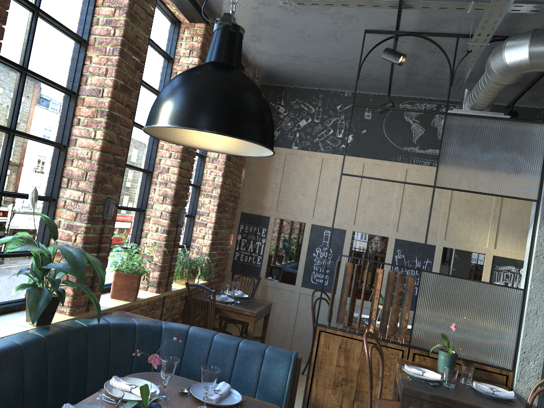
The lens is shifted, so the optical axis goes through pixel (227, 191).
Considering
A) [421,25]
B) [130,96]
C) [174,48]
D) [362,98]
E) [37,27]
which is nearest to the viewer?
[37,27]

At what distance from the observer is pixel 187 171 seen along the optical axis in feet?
13.9

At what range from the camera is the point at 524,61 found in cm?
311

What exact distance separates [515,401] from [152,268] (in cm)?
279

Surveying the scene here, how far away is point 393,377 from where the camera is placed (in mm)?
3606

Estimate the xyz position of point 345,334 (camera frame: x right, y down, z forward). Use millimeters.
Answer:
(947, 1150, 3763)

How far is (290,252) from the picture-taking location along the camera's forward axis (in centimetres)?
571

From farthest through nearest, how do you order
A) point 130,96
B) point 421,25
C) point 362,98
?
1. point 362,98
2. point 421,25
3. point 130,96

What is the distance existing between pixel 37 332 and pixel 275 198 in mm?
3796

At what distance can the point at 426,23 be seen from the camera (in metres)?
3.65

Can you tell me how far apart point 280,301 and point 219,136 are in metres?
3.98

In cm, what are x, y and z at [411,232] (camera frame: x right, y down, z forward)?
(210, 46, 534)

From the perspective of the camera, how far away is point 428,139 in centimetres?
539

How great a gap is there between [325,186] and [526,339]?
108 inches

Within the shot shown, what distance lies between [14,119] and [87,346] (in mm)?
1339

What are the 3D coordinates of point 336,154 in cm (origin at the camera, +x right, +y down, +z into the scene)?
(132, -45, 566)

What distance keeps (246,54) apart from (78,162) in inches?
108

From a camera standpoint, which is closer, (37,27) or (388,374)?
(37,27)

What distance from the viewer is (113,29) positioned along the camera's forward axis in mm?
2948

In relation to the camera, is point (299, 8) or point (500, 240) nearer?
point (299, 8)

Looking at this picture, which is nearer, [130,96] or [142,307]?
[130,96]

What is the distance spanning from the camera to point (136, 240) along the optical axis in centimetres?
409

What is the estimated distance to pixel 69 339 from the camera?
8.44 ft
